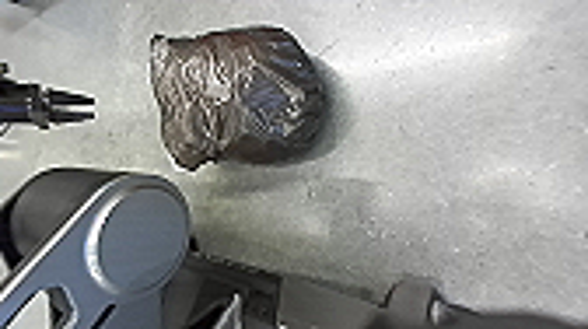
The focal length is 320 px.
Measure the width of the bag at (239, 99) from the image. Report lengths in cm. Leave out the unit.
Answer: 31.2
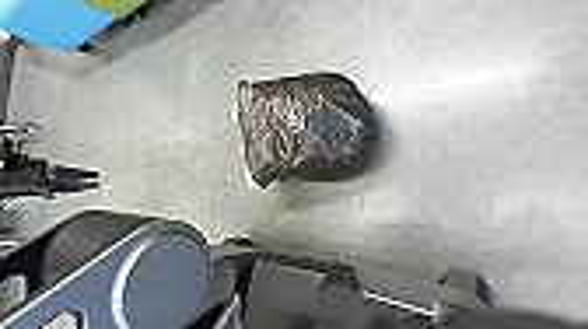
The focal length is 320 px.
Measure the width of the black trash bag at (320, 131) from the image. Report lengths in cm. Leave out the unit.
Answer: 29.7
